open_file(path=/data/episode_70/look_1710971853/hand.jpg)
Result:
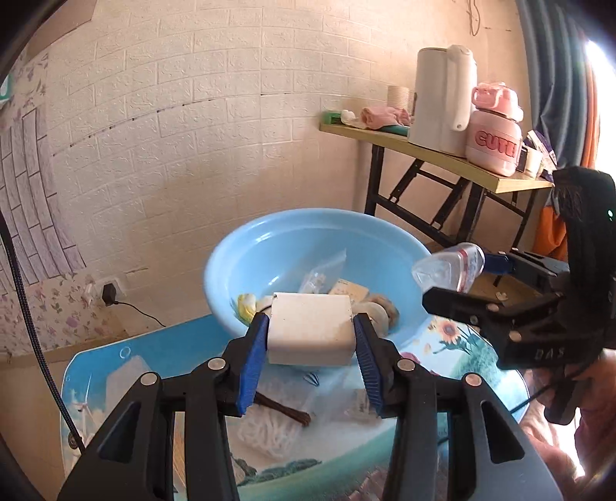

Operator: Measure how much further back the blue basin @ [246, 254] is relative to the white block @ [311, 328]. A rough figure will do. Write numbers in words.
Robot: nineteen centimetres
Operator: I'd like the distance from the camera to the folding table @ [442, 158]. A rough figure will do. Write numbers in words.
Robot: thirty-four centimetres
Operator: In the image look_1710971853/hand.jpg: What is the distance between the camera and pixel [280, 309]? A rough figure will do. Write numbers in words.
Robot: twelve centimetres
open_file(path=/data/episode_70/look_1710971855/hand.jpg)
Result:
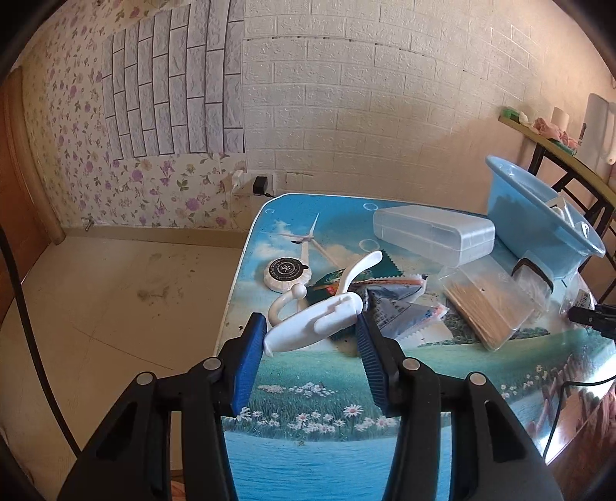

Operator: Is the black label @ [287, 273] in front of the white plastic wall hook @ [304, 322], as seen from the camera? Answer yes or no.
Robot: no
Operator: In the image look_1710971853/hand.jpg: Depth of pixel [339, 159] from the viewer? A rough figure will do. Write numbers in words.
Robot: seventy-eight centimetres
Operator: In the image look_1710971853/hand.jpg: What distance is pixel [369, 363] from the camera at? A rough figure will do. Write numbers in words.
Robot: eight centimetres
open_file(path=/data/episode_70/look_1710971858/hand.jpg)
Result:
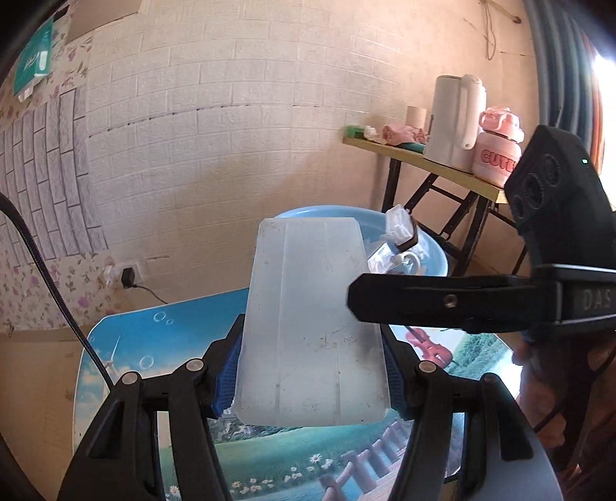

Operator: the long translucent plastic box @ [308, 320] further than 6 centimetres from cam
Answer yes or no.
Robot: yes
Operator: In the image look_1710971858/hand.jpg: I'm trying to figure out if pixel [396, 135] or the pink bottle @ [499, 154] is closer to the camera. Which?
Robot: the pink bottle @ [499, 154]
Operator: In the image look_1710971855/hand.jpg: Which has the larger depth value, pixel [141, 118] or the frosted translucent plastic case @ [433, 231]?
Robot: pixel [141, 118]
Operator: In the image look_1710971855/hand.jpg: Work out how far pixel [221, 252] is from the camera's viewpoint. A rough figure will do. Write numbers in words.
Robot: one hundred one centimetres
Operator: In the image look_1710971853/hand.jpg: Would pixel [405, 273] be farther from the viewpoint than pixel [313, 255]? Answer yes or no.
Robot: no
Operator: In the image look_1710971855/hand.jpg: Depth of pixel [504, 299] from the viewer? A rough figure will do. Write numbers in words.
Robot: seventeen centimetres
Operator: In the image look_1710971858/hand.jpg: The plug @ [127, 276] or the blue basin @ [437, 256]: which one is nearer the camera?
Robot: the blue basin
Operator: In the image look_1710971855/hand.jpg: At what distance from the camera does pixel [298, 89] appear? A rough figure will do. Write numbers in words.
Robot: fifty-eight centimetres
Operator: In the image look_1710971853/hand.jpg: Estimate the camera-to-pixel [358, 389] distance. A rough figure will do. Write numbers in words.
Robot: twenty-two centimetres
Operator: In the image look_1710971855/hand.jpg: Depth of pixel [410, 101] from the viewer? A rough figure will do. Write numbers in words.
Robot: fifty-seven centimetres
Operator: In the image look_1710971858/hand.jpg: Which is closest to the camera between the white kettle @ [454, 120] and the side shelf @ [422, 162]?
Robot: the white kettle
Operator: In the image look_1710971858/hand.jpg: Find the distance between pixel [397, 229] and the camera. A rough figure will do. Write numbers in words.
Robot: twenty-eight centimetres
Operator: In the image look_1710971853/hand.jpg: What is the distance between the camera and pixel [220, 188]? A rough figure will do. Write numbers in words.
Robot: sixty-six centimetres
